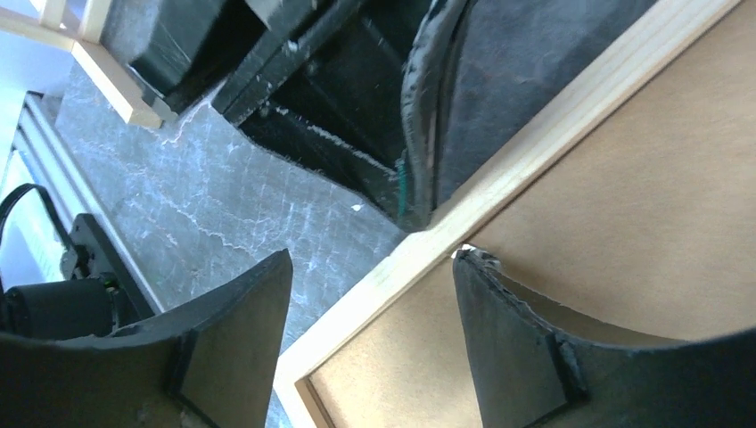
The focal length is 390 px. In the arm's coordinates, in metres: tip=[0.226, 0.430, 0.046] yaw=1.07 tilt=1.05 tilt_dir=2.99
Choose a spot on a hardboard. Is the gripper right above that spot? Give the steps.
Hardboard: pixel (623, 236)
Spot straight below the gripper: (392, 257)
Error right in the picture: about 0.083 m
Error up in the picture: about 0.008 m
Picture right, in the arm's axes = (cos(yaw), sin(yaw)) = (cos(1.07), sin(1.07)) = (0.480, 0.877)
Picture up, in the arm's axes = (-sin(yaw), cos(yaw)) = (-0.877, 0.480)
Move = error right * picture right + error up * picture up = 0.083 * (0.480, 0.877) + 0.008 * (-0.877, 0.480) = (0.033, 0.077) m
New position = tip + move = (0.226, 0.430) + (0.033, 0.077) = (0.259, 0.507) m
Length of the move = sqrt(0.033^2 + 0.077^2) = 0.084 m
Lined up (within 0.02 m)? 0.084 >= 0.02, so no
